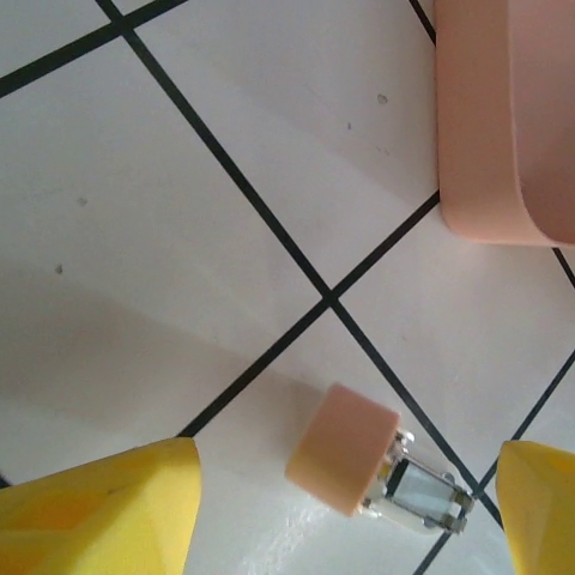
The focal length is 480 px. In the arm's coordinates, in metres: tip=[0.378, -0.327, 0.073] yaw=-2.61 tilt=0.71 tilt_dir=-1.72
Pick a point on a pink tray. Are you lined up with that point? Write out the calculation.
Pink tray: at (537, 107)
Spot straight below the gripper: (348, 462)
Offset right in the image ~ 0.123 m
Offset up in the image ~ 0.123 m
Image right, in the arm's axes = (cos(yaw), sin(yaw)) = (cos(-2.61), sin(-2.61)) = (-0.862, -0.507)
Image up, in the arm's axes = (-sin(yaw), cos(yaw)) = (0.507, -0.862)
Move = offset right * image right + offset up * image up = 0.123 * (-0.862, -0.507) + 0.123 * (0.507, -0.862) = (-0.044, -0.168) m
New position = tip + move = (0.378, -0.327) + (-0.044, -0.168) = (0.334, -0.495) m
Distance to move = sqrt((-0.044)**2 + (-0.168)**2) = 0.174 m
Lined up (within 0.02 m)? 0.174 >= 0.02, so no
